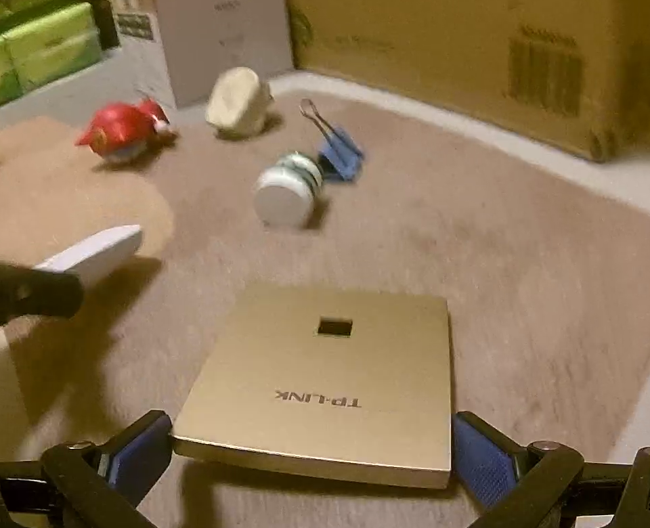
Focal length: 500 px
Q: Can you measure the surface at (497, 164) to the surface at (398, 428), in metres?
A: ~0.223 metres.
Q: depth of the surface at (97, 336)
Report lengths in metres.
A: ~0.214 metres.
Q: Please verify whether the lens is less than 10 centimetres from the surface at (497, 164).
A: Nope.
